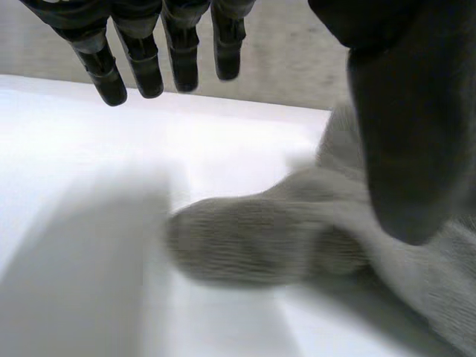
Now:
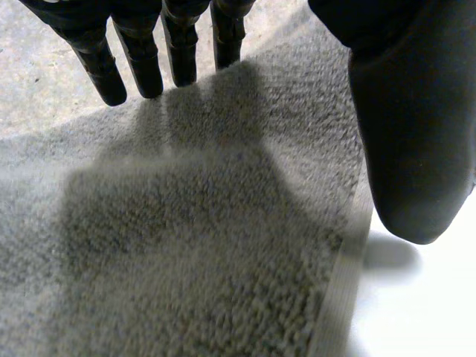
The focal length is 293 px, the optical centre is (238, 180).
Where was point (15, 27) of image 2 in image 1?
out of view
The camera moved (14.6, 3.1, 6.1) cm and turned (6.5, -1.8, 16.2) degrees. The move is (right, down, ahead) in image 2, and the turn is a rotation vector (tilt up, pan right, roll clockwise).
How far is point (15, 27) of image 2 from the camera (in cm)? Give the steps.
Same point in image 1: out of view, so can't triangulate
Depth ≈ 50.1 cm
